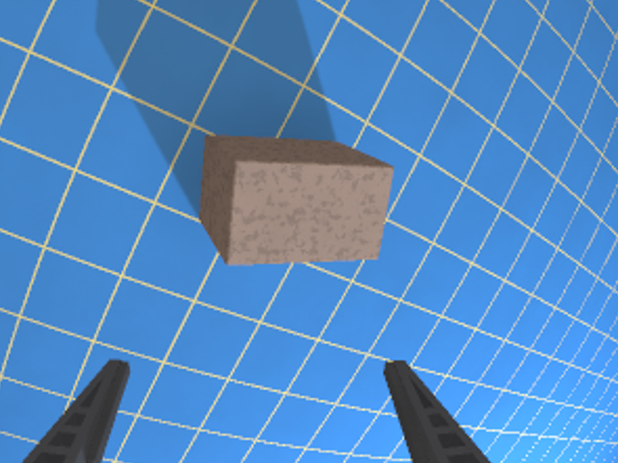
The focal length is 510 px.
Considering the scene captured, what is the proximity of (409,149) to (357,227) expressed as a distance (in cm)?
10.8

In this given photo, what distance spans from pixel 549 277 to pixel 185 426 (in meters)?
0.362

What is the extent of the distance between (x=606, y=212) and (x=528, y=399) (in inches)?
8.91

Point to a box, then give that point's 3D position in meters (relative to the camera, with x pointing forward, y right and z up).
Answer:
(292, 200), at (0.245, -0.008, 0.015)

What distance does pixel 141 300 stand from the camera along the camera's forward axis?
0.308 m

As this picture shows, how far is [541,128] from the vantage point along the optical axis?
1.289 ft

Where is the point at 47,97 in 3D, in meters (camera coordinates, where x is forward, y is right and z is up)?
(0.244, -0.142, 0.073)

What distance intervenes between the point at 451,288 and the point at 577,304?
20.4cm

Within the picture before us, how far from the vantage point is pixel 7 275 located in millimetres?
267

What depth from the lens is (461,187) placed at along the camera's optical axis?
1.239 feet

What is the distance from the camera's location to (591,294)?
51.1cm

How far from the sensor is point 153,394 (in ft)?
1.103

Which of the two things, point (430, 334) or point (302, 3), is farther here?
point (430, 334)

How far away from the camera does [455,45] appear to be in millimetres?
333

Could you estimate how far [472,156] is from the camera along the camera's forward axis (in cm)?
37.2

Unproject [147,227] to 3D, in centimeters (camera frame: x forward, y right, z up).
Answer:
(29.3, -9.7, 0.2)
